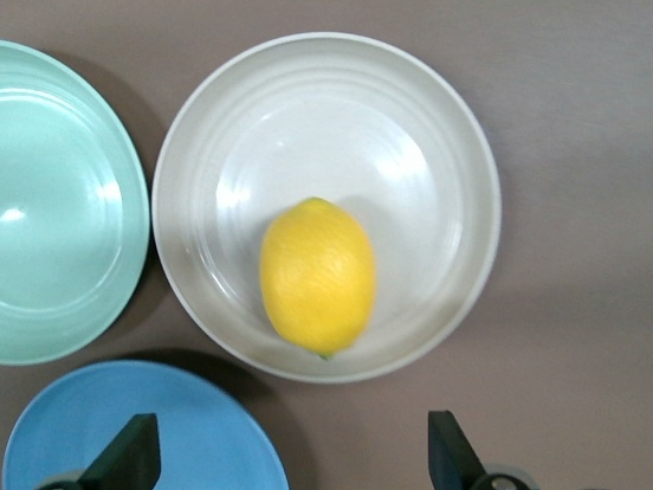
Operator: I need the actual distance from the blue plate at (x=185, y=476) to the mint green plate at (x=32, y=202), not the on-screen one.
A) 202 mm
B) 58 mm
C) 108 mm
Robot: A) 202 mm
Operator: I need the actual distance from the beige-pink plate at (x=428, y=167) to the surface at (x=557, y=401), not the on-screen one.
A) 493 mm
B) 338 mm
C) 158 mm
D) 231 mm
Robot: C) 158 mm
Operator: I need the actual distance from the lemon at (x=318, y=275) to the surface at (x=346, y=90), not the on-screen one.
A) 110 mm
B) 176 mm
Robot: A) 110 mm
